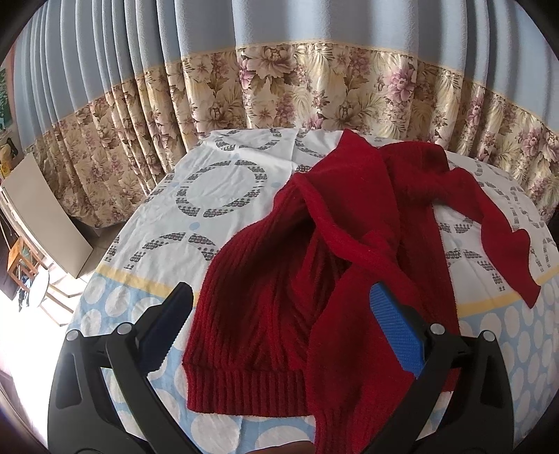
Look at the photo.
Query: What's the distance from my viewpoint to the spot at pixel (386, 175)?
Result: 283 millimetres
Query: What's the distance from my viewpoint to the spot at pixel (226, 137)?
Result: 508 millimetres
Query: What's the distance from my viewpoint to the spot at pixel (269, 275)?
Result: 227 millimetres
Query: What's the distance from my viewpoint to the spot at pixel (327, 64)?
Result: 459 millimetres
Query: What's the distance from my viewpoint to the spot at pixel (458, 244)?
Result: 248 millimetres
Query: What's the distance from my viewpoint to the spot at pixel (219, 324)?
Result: 185 millimetres
